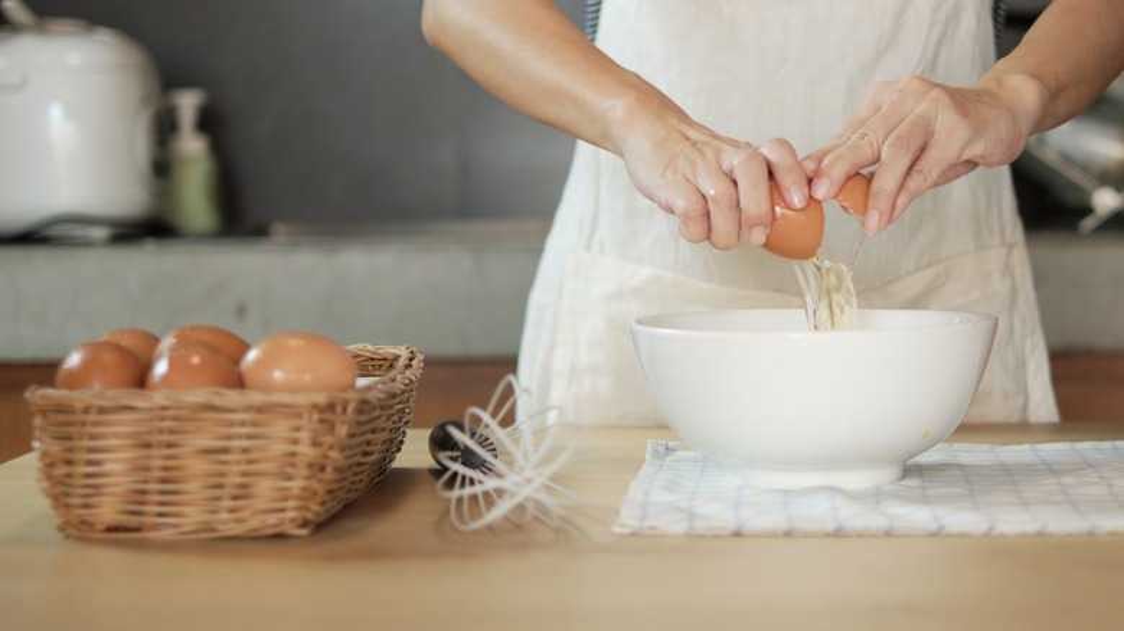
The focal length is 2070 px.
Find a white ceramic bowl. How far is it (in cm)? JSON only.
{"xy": [814, 388], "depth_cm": 107.8}
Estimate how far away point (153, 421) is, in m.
1.012
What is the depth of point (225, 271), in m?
2.083
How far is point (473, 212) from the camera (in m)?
2.530
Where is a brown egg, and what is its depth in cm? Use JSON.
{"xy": [297, 365], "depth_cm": 104.4}
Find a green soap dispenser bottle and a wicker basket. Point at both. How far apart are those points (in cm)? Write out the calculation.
Green soap dispenser bottle: pixel (192, 169), depth ≈ 238.7 cm
Wicker basket: pixel (219, 454), depth ≈ 101.9 cm
Difference across the image ≈ 35.1 cm
Depth difference = 238.7 - 101.9 = 136.8 cm
Straight-line distance = sqrt(difference across the image^2 + depth difference^2) = sqrt(35.1^2 + 136.8^2) = 141.2 cm
